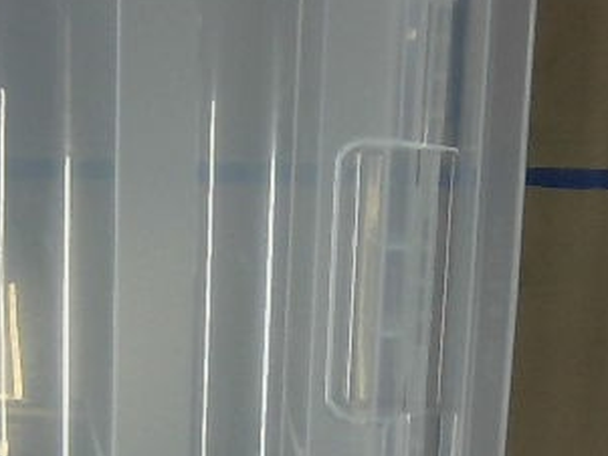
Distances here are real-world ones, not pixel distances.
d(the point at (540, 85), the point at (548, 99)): 0.8cm
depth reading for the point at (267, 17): 44.6cm
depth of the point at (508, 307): 32.4cm
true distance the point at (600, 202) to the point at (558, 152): 3.3cm
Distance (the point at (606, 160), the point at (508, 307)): 16.3cm
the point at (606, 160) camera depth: 45.4cm
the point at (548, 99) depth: 45.1cm
